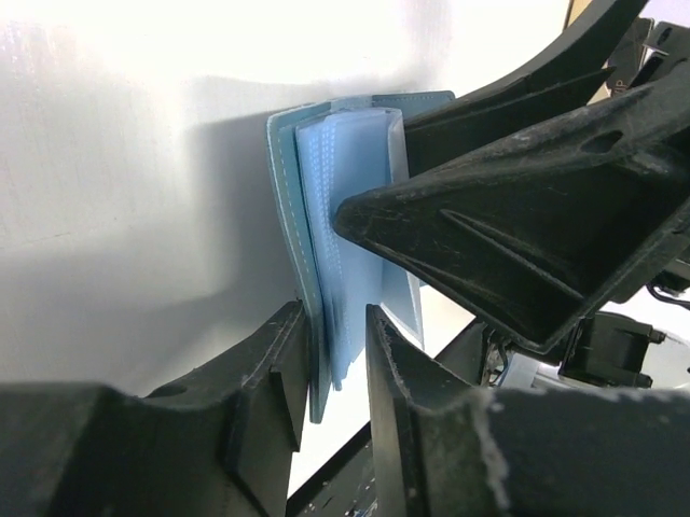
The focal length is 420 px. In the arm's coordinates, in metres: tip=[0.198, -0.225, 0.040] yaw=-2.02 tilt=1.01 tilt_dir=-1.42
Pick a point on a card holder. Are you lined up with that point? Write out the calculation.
Card holder: at (325, 298)
Where the gripper would land if lowered vertically: (336, 308)
Gap right in the image: about -0.004 m
Gap up in the image: about 0.005 m
Image right, in the arm's axes = (cos(yaw), sin(yaw)) = (cos(-2.02), sin(-2.02)) = (-0.434, -0.901)
Image up, in the arm's axes = (-sin(yaw), cos(yaw)) = (0.901, -0.434)
Move = gap right * image right + gap up * image up = -0.004 * (-0.434, -0.901) + 0.005 * (0.901, -0.434) = (0.006, 0.001) m
Target = tip + move = (0.198, -0.225) + (0.006, 0.001) = (0.204, -0.224) m
Distance to move = sqrt(0.006^2 + 0.001^2) = 0.006 m
Lined up (within 0.02 m)? 0.006 < 0.02, so yes
